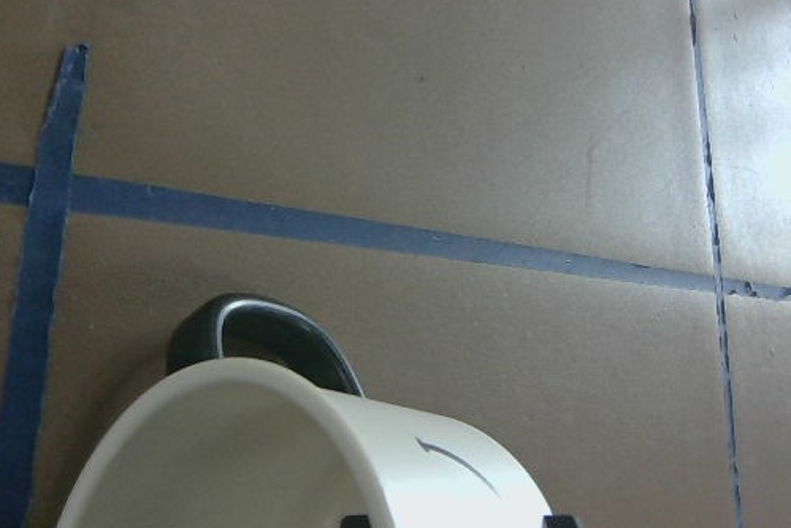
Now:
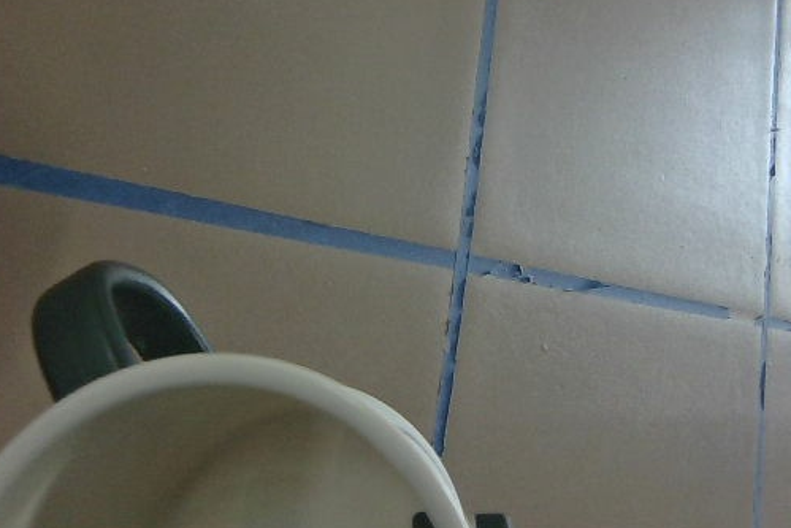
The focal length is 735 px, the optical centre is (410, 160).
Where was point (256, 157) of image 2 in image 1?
[601, 215]
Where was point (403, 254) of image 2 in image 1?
[687, 284]
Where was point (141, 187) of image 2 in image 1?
[549, 252]
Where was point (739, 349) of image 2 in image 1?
out of view
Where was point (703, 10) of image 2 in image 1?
out of view
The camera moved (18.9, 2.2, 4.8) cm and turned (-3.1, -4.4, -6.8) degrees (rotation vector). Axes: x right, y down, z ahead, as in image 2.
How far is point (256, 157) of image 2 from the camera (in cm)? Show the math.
In image 1: (601, 215)
Lens distortion: small
Corrected for the turn = (601, 215) rotated by (3.1, 4.4, 6.8) degrees = (656, 202)
Shift in x = 656 - 256 = 400 px
Pixels from centre = 656 - 410 = 246 px
Depth = (focal length * move right - pixels from centre * move ahead) / shift = (735 * 18.9 - 246 * 4.8) / 400 = (13891.5 - 1180.8) / 400 = 12710.7 / 400 = 31.8 cm
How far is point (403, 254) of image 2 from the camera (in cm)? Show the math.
In image 1: (687, 284)
Lens distortion: small
Corrected for the turn = (687, 284) rotated by (3.1, 4.4, 6.8) degrees = (736, 283)
Shift in x = 736 - 403 = 333 px
Pixels from centre = 736 - 410 = 326 px
Depth = (focal length * move right - pixels from centre * move ahead) / shift = (735 * 18.9 - 326 * 4.8) / 333 = (13891.5 - 1564.8) / 333 = 12326.7 / 333 = 37.0 cm
